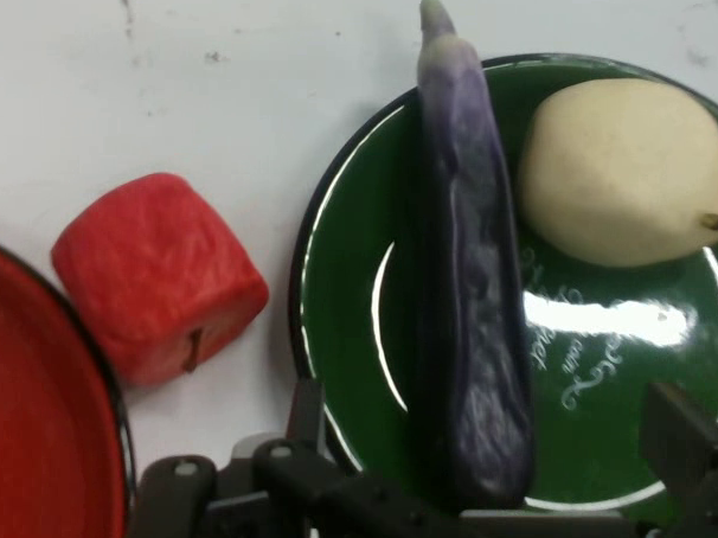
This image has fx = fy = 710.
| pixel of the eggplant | x=468, y=281 |
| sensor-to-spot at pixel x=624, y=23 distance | 363 mm |
